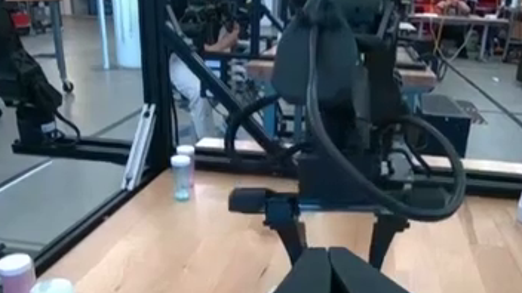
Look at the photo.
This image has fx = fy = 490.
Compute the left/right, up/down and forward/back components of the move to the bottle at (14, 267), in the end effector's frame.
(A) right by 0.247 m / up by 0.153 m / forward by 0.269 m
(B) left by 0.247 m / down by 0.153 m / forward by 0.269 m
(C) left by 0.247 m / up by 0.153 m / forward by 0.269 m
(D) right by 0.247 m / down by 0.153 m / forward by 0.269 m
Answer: B
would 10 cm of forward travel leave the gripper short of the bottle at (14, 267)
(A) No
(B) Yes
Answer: B
